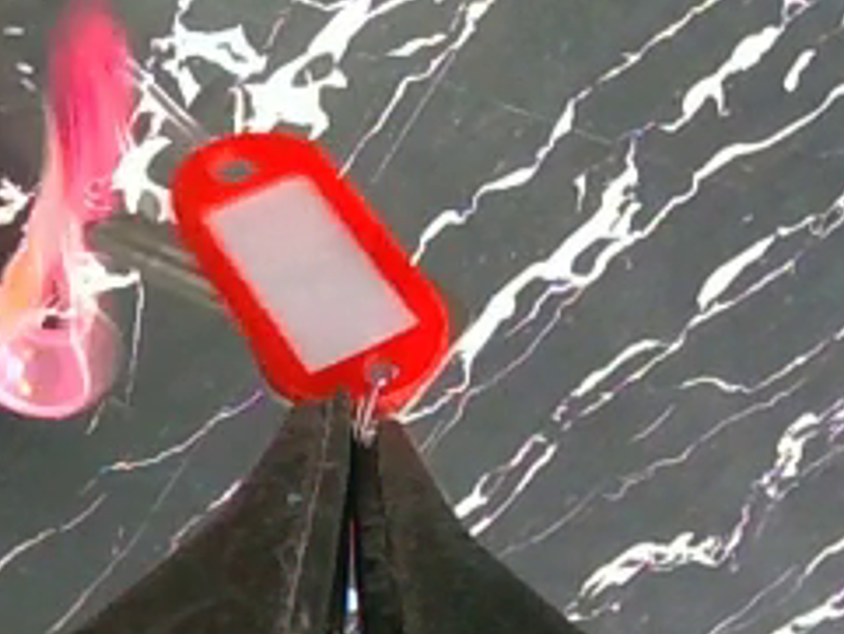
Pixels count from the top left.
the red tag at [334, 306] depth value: 16.3 centimetres
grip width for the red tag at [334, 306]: 2.2 centimetres
